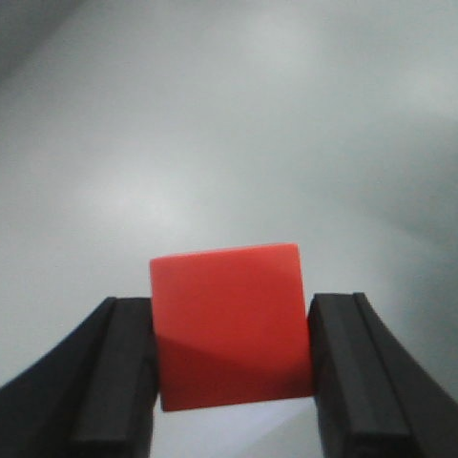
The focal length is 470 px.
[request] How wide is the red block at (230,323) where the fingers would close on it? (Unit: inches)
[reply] 1.5
